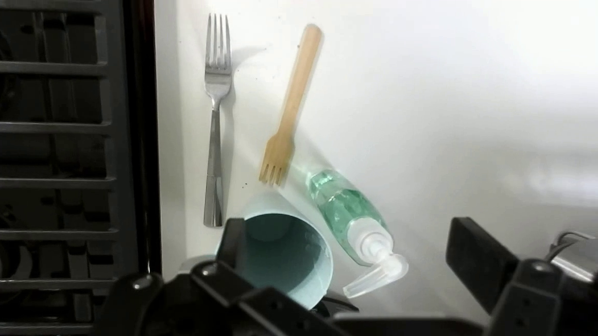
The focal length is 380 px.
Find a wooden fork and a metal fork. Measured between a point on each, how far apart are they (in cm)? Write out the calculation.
Wooden fork: at (292, 108), depth ≈ 37.8 cm
Metal fork: at (216, 118), depth ≈ 36.9 cm
Gap in the image plane ≈ 7.6 cm
Depth gap = 37.8 - 36.9 = 0.9 cm
Straight-line distance = sqrt(gap in the image plane^2 + depth gap^2) = sqrt(7.6^2 + 0.9^2) = 7.7 cm
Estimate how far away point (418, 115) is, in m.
0.39
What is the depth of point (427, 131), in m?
0.39
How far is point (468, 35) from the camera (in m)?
0.37
